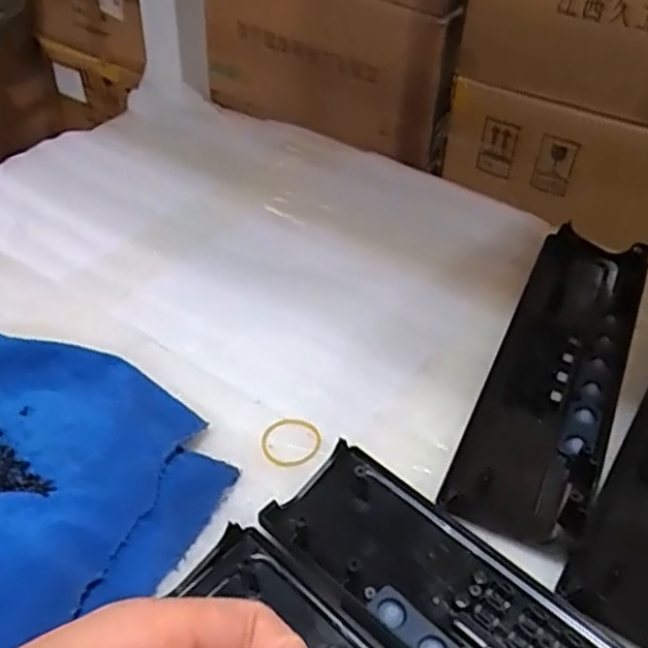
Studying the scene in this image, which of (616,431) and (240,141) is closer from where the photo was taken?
(616,431)

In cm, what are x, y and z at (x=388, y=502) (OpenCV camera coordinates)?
(3.1, 8.5, 33.8)

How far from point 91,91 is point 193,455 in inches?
58.20

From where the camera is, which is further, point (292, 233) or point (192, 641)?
point (292, 233)

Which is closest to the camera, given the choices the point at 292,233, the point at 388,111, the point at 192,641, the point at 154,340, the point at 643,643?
the point at 192,641

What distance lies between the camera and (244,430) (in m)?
0.374

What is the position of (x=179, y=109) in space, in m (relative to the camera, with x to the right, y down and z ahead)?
(-0.126, -0.188, 0.623)

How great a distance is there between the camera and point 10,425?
0.368 meters

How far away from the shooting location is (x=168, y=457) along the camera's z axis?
0.341 m

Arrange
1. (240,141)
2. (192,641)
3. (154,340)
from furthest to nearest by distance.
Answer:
(240,141) → (154,340) → (192,641)

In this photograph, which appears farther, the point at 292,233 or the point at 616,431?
the point at 292,233

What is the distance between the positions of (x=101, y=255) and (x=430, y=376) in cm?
23.8

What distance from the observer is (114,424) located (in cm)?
36.3

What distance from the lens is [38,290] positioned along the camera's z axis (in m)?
0.454

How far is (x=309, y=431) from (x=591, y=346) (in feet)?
0.593

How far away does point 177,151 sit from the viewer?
579 mm

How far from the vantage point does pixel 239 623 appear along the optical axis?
0.752 ft

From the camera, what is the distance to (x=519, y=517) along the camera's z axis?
33.6cm

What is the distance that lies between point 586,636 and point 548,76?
803 mm

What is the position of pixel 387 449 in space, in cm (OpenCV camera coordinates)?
(3.3, 6.5, 36.8)

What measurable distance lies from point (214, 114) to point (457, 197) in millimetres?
237

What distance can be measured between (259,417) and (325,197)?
0.224 m

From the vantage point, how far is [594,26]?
859 mm
